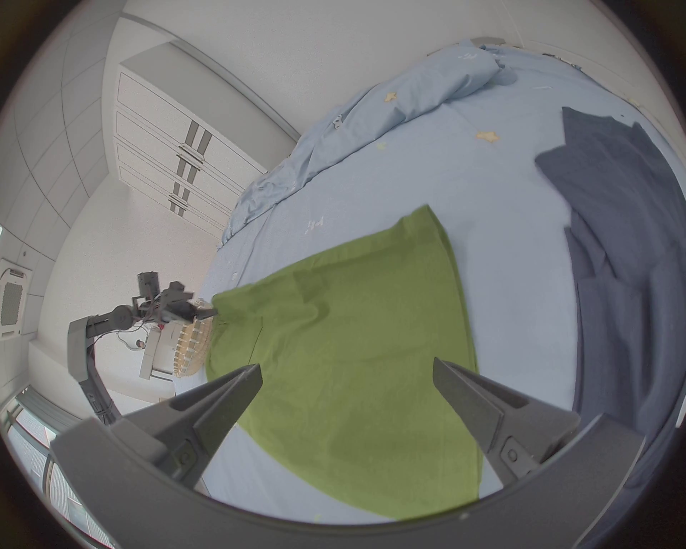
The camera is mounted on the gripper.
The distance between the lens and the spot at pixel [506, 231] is 13 cm.
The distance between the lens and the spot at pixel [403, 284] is 17 cm.
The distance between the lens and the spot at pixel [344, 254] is 22 cm.
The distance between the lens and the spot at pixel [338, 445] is 12 cm.
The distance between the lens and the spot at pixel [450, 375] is 7 cm.
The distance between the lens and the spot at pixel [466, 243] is 16 cm.
